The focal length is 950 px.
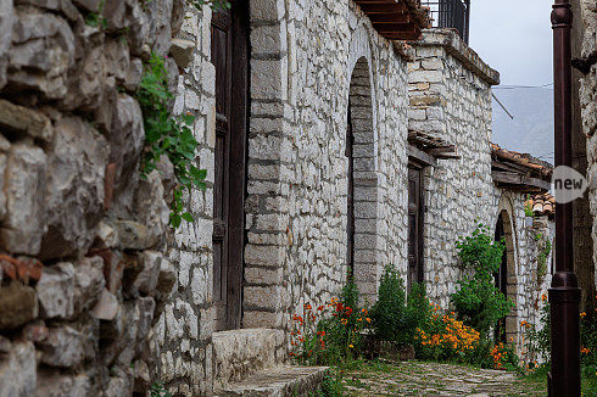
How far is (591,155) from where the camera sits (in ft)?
15.8

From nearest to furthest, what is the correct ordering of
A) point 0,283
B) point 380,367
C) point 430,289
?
point 0,283 < point 380,367 < point 430,289

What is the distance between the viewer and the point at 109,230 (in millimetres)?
2260

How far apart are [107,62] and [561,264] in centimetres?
289

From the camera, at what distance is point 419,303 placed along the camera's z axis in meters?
10.8

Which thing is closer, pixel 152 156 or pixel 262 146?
pixel 152 156

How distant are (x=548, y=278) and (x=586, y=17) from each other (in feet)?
44.6

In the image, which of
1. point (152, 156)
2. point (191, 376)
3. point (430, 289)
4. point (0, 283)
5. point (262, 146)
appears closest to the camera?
point (0, 283)

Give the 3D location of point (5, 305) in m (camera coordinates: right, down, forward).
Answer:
(-0.55, 0.20, 1.81)

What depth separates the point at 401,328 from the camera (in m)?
10.1

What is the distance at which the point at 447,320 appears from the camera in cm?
1150

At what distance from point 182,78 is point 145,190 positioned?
2.56 m

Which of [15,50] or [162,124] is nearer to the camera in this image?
[15,50]

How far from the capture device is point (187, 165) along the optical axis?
293cm

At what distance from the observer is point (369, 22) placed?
10381 millimetres

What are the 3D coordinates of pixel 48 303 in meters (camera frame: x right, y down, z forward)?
(-0.51, 0.21, 1.96)

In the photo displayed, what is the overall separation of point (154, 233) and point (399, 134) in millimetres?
9252

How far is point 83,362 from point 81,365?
0.01 metres

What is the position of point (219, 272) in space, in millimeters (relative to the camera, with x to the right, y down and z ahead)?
(-552, 519, 6760)

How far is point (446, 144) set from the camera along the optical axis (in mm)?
12925

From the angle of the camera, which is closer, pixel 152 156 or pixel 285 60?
pixel 152 156

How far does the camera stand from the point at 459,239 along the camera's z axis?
1399 cm

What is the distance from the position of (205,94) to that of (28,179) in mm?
3634
